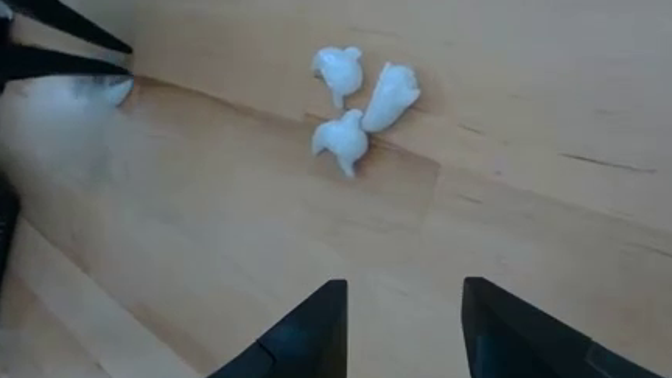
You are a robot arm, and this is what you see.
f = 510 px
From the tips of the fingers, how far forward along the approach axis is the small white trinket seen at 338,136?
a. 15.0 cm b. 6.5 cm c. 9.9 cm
c. 9.9 cm
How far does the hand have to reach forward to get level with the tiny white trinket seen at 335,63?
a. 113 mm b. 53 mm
a. 113 mm
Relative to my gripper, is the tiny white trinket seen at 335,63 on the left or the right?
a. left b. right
a. left
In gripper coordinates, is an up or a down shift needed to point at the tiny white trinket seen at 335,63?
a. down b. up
b. up
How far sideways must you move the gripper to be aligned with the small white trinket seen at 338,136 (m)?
left 0.020 m
